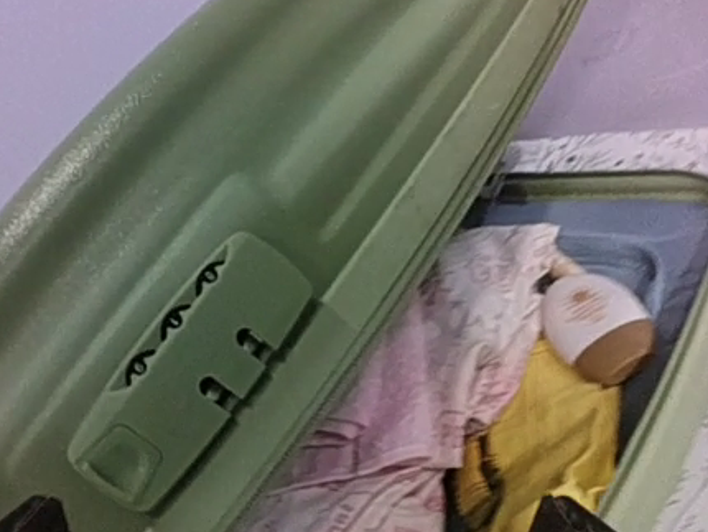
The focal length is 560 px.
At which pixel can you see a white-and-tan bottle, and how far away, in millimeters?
[595, 323], 319 millimeters

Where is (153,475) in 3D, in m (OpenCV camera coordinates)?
(-0.054, 0.058, 0.139)

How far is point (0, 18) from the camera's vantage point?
44.6 cm

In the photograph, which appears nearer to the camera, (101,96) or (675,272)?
(675,272)

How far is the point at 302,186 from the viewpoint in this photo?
0.570 ft

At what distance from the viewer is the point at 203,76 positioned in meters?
0.169

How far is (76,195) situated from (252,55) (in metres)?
0.074

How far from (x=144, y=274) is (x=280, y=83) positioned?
7.7 cm

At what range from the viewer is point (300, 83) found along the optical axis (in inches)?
7.12

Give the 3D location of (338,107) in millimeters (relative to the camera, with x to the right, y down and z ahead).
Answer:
(-5, -53, 183)

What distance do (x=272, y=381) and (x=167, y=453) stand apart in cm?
3.7

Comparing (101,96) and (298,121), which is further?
(101,96)

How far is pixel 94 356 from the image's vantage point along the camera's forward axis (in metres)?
0.144

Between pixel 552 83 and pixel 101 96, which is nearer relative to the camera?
pixel 101 96

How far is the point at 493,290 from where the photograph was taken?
31.9cm

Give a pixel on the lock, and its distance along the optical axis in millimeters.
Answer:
(196,359), 145 millimeters

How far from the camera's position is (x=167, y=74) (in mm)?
165

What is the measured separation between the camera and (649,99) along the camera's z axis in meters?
0.656

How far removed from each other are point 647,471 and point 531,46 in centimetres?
19.9
